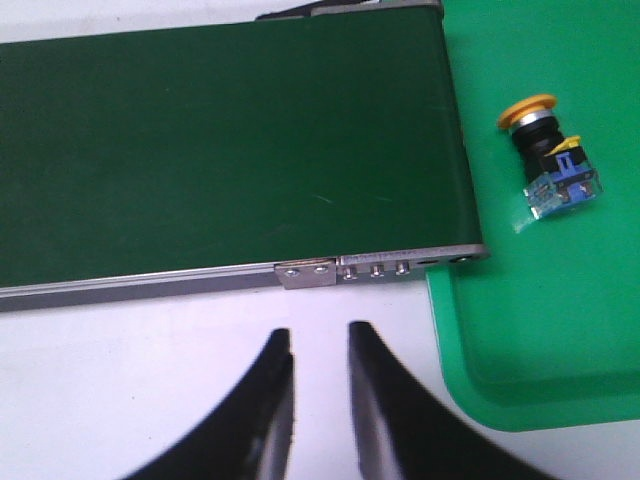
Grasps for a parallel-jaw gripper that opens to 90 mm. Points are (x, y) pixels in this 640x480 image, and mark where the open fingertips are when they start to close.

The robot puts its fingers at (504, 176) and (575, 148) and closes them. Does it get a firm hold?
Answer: Yes

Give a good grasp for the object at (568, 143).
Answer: [[485, 170], [579, 128]]

